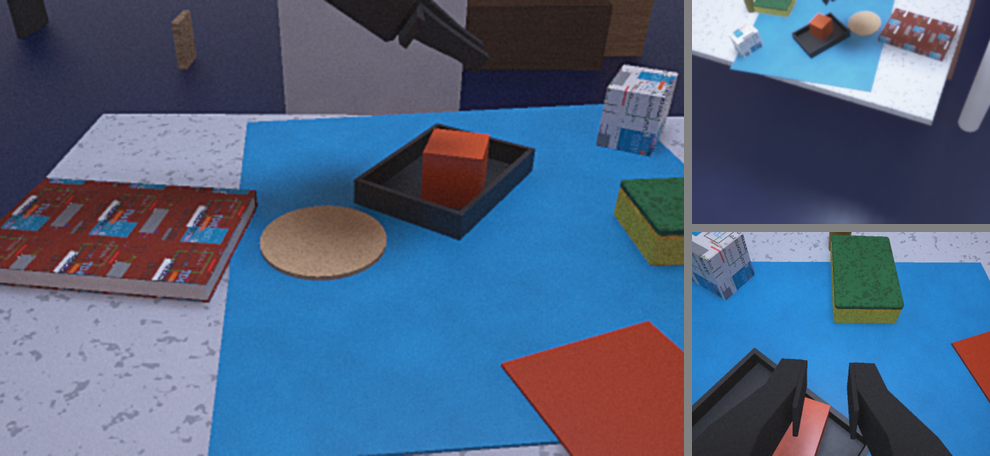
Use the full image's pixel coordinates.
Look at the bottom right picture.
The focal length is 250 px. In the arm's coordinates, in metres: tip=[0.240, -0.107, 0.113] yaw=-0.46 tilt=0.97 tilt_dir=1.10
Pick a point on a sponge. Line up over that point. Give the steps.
Sponge: pixel (864, 281)
Going straight down, the gripper lands at: (822, 416)
Error right in the image ≈ 0.036 m
Error up in the image ≈ 0.151 m
Image right, in the arm's axes = (cos(yaw), sin(yaw)) = (cos(-0.46), sin(-0.46)) = (0.896, -0.444)
Image up, in the arm's axes = (-sin(yaw), cos(yaw)) = (0.444, 0.896)
Move = error right × image right + error up × image up = 0.036 × (0.896, -0.444) + 0.151 × (0.444, 0.896) = (0.099, 0.119) m
Goal = tip + move = (0.240, -0.107) + (0.099, 0.119) = (0.339, 0.012) m
Length of the move = √(0.099² + 0.119²) = 0.155 m
Already lined up (within 0.02 m)? 0.155 ≥ 0.02, so no
